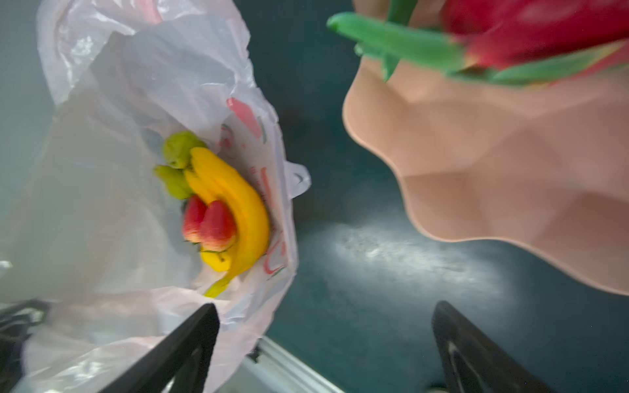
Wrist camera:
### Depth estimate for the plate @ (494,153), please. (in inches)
I'd estimate 6.8in.

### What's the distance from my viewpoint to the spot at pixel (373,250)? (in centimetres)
I'd say 25.9cm.

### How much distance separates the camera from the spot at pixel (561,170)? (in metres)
Maybe 0.152m.

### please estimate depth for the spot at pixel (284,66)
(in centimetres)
About 28.1cm from the camera.

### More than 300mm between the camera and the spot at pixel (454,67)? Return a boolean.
false

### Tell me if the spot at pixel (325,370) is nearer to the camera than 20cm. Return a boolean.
false

